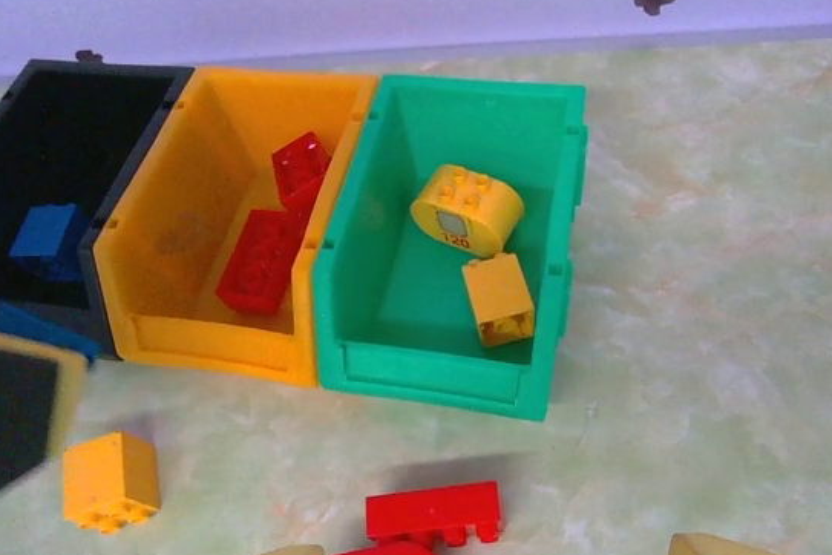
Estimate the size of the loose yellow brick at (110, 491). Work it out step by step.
Actual span ≈ 5.3 cm
Edges: (109, 434), (112, 532)
Span in pixels = sqrt((112 - 109)^2 + (532 - 434)^2) = 98 px
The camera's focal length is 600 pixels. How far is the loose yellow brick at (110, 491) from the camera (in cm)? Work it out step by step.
Depth = focal length * actual span / span in pixels = 600 * 5.3 / 98 = 32.4 cm
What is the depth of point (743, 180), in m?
0.39
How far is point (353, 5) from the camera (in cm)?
47.1
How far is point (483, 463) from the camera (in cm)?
32.0
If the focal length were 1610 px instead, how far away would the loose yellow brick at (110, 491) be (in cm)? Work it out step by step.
Depth = focal length * actual span / span in pixels = 1610 * 5.3 / 98 = 87.1 cm
